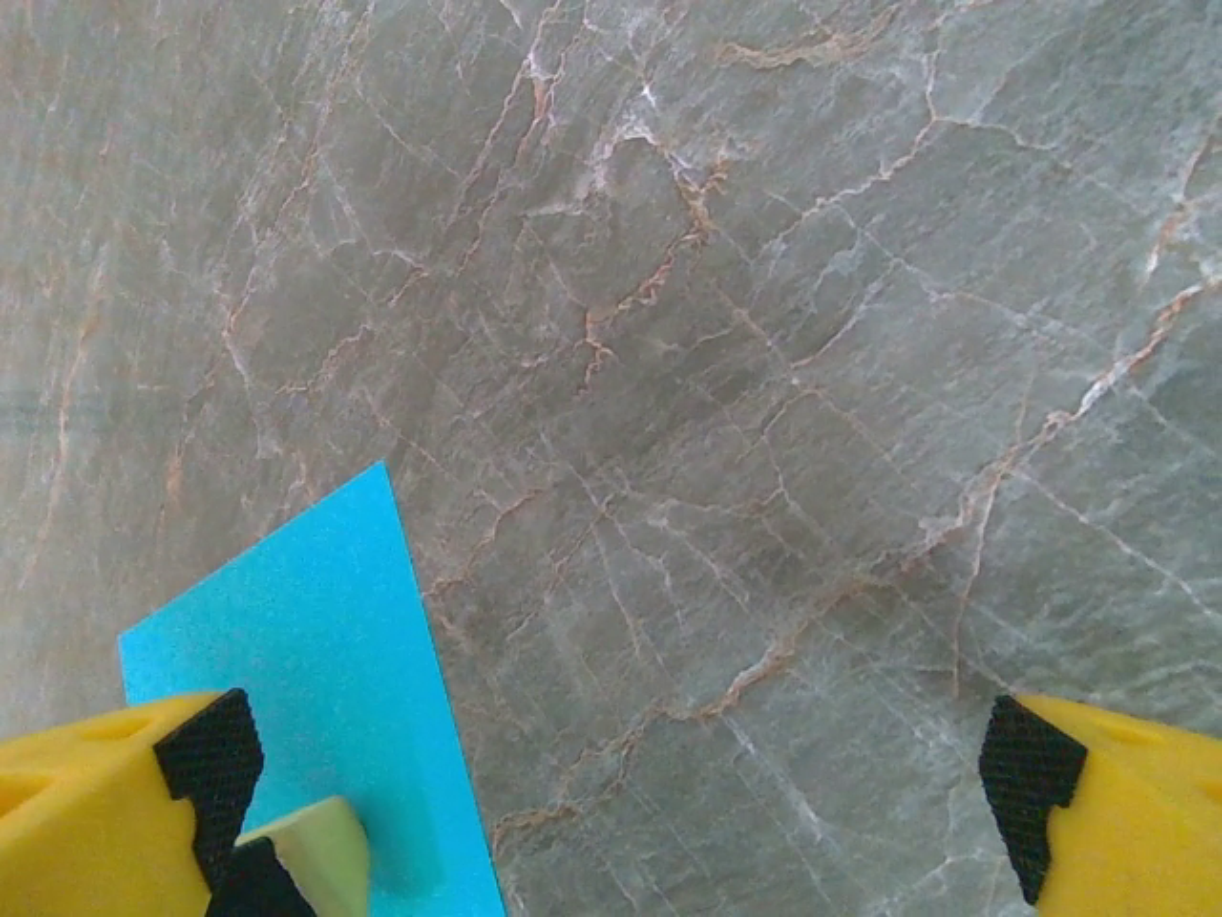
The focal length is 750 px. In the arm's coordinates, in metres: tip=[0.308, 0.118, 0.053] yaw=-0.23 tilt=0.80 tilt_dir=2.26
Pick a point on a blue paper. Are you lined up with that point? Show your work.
Blue paper: pixel (312, 621)
Spot straight below the gripper: (770, 662)
Error right in the image ~ -0.139 m
Error up in the image ~ -0.012 m (measured in the arm's xy plane; from this camera angle, the point appears above the landing spot)
Image right, in the arm's axes = (cos(yaw), sin(yaw)) = (cos(-0.23), sin(-0.23)) = (0.974, -0.228)
Image up, in the arm's axes = (-sin(yaw), cos(yaw)) = (0.228, 0.974)
Move = error right * image right + error up * image up = -0.139 * (0.974, -0.228) + (-0.012) * (0.228, 0.974) = (-0.138, 0.020) m
Target = tip + move = (0.308, 0.118) + (-0.138, 0.020) = (0.170, 0.138) m
Length of the move = sqrt((-0.138)**2 + 0.020**2) = 0.139 m
Lined up (within 0.02 m)? 0.139 >= 0.02, so no
